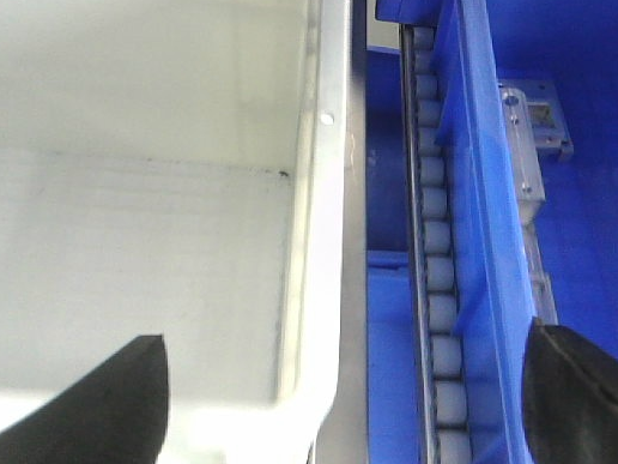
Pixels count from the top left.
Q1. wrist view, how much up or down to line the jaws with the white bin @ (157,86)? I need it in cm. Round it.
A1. up by 1

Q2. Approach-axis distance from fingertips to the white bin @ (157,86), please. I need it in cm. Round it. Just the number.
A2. 31

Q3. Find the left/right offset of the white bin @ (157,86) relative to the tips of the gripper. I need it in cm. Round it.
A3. left by 13

